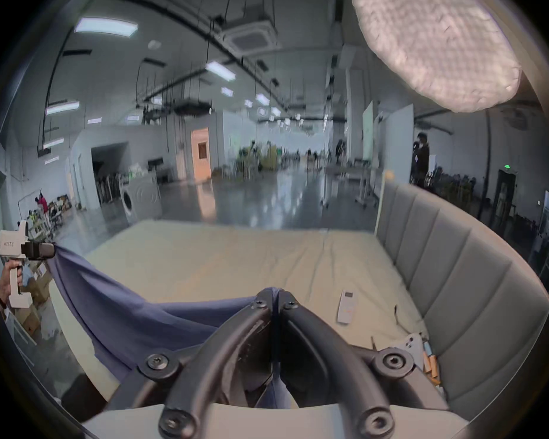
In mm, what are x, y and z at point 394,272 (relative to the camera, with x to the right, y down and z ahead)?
(526, 230, 589)

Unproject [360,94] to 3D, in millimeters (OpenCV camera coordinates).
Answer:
(2879, -4199, 4105)

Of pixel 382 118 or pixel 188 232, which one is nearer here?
pixel 188 232

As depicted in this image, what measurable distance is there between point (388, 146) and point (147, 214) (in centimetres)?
447.8

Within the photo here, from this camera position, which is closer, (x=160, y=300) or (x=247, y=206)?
(x=160, y=300)

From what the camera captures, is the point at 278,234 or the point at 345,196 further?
the point at 345,196

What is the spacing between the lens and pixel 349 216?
8.345ft

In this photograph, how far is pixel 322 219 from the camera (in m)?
2.488

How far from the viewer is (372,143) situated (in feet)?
9.792

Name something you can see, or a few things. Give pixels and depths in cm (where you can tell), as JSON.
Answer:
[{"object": "grey padded headboard", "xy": [459, 286]}, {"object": "white remote", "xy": [347, 305], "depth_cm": 49.5}]

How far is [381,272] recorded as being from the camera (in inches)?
24.24

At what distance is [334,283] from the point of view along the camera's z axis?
1.994 ft

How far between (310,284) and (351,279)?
0.176 meters

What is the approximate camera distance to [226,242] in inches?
37.25

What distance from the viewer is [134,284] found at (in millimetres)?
572

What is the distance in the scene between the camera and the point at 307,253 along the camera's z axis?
81.7 centimetres

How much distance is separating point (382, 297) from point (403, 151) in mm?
2367

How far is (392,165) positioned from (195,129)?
7.333 m
